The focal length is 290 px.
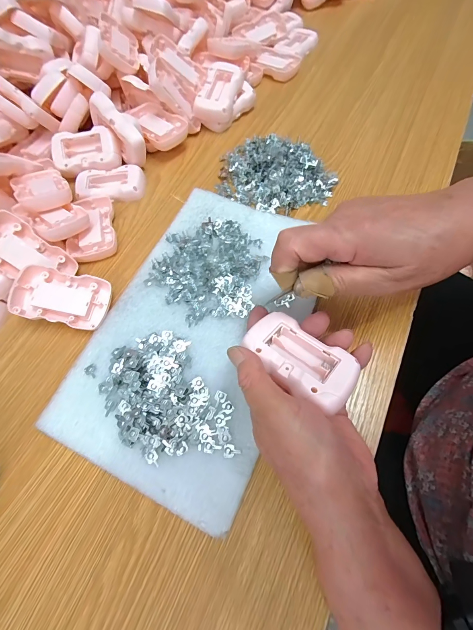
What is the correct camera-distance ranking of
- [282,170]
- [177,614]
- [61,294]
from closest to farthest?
[177,614] < [61,294] < [282,170]

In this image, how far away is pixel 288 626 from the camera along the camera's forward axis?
0.199m

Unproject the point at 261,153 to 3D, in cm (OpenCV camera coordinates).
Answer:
(3.2, -20.9, 37.9)

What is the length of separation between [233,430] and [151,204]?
0.294 m

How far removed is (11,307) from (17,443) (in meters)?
0.125

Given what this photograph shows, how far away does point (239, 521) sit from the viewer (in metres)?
0.224

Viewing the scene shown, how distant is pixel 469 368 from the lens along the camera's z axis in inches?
14.27

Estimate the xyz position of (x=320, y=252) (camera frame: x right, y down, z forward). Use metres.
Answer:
(0.054, -0.040, 0.189)

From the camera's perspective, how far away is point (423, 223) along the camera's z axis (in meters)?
0.180

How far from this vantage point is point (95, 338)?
28.9cm

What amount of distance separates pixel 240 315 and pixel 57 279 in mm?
192

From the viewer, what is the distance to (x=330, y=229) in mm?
187

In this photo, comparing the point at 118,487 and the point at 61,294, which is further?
the point at 61,294

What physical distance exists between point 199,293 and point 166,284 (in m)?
0.039

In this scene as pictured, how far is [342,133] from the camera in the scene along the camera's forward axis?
426 mm

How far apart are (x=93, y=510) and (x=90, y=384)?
10.0 centimetres

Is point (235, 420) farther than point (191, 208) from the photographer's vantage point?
No

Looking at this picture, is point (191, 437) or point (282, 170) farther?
point (282, 170)

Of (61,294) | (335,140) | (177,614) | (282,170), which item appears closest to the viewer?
(177,614)

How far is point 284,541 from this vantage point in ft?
0.719

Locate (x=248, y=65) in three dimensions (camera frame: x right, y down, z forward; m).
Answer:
(0.020, -0.398, 0.467)

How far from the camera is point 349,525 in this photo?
0.160 meters

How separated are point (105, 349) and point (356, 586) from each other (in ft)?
0.832
